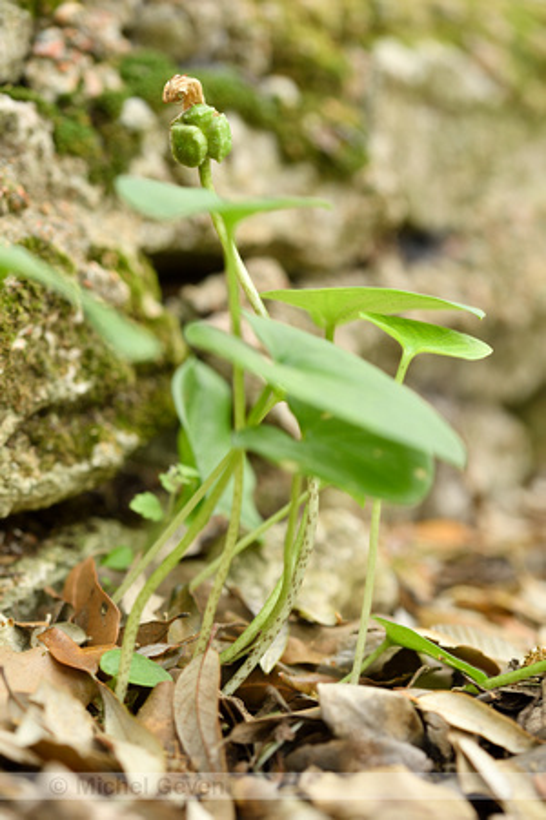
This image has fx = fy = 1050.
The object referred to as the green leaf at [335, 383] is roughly 2.5 inches long.
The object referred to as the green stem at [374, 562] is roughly 3.4 inches long.
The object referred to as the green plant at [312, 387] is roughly 5.5 inches long.
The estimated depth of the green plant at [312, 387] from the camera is 8.6 inches.
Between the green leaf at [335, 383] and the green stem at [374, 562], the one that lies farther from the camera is the green stem.
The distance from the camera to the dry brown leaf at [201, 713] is 9.9 inches.
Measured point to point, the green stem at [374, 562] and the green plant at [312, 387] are 3.0 inches apart.
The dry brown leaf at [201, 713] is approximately 0.4 inches in width.
